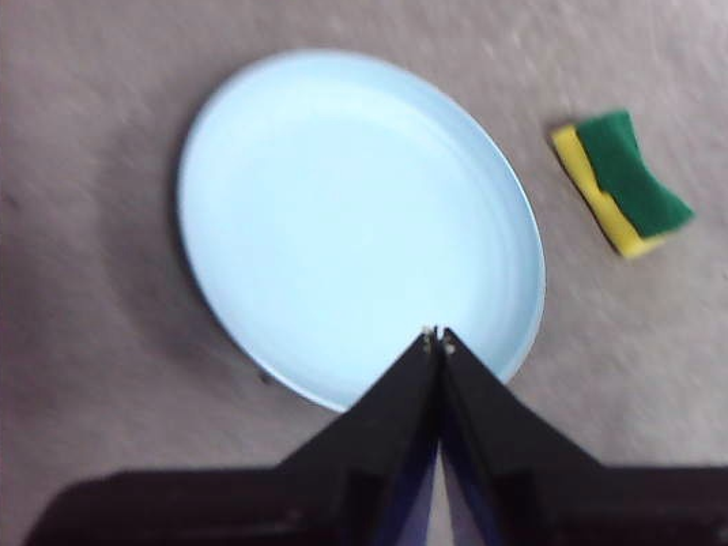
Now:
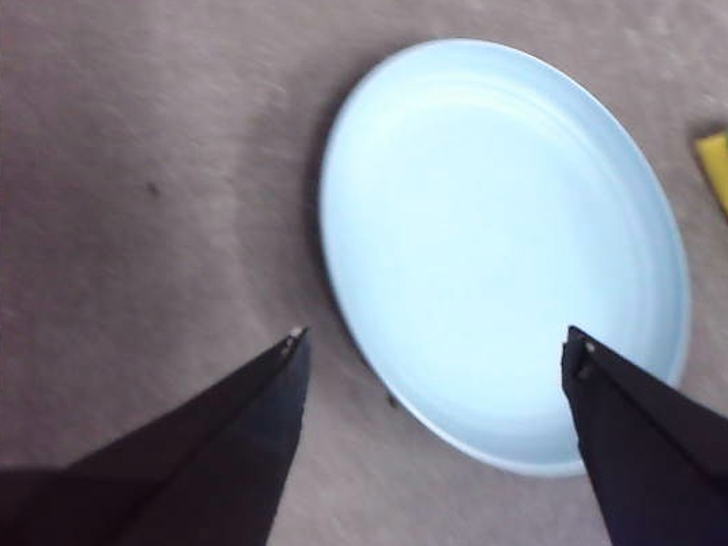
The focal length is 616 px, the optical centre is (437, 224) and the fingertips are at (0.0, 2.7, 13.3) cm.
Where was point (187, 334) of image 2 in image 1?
[51, 333]
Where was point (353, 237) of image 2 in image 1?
[217, 236]
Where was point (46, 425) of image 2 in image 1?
out of view
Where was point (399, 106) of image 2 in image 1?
[259, 116]
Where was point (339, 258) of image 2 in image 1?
[202, 257]
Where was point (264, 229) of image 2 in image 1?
[127, 233]
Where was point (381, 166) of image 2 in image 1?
[243, 171]
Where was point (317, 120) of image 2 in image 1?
[179, 132]
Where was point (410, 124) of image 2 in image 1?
[271, 132]
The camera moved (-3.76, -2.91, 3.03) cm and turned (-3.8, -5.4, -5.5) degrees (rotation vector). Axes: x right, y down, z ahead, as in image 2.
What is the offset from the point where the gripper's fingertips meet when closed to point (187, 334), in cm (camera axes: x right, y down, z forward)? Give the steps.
Match in image 1: (51, 333)
Lens distortion: small
With the camera's turn undone = (51, 333) rotated by (3.8, 5.4, 5.5) degrees = (124, 254)
Disparity in y = 254 − 334 = -80 px
Pixels from centre = 254 − 224 = 30 px
Depth = (focal length × move down − pixels from centre × move ahead) / disparity = (616 × (-2.91) − 30 × 3.03) / (-80) = (-1792.56 − 90.9) / (-80) = -1883.46 / (-80) = 23.5 cm
Right of the camera = (x − centre x) × depth / focal length = (187 − 437) × 23.5 / 616 = -9.5 cm
Down from the camera = (y − centre y) × depth / focal length = (334 − 224) × 23.5 / 616 = 4.2 cm
From the fingertips = (right, down, depth) − fingertips = (-9.5, 4.2, 23.5) − (0.0, 2.7, 13.3) = (-9.5, 1.5, 10.2) cm
Between the fingers? no
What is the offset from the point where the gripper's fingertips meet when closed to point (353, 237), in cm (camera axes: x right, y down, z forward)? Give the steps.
Match in image 1: (217, 236)
Lens distortion: small
With the camera's turn undone = (217, 236) rotated by (3.8, 5.4, 5.5) degrees = (282, 178)
Disparity in x = 282 − 353 = -71 px
Pixels from centre = 282 − 437 = -155 px
Depth = (focal length × move right − pixels from centre × move ahead) / disparity = (616 × (-3.76) − (-155) × 3.03) / (-71) = (-2316.16 − (-469.65)) / (-71) = -1846.51 / (-71) = 26.0 cm
Right of the camera = (x − centre x) × depth / focal length = (353 − 437) × 26.0 / 616 = -3.5 cm
Down from the camera = (y − centre y) × depth / focal length = (237 − 224) × 26.0 / 616 = 0.5 cm
From the fingertips = (right, down, depth) − fingertips = (-3.5, 0.5, 26.0) − (0.0, 2.7, 13.3) = (-3.5, -2.2, 12.7) cm
Between the fingers? no
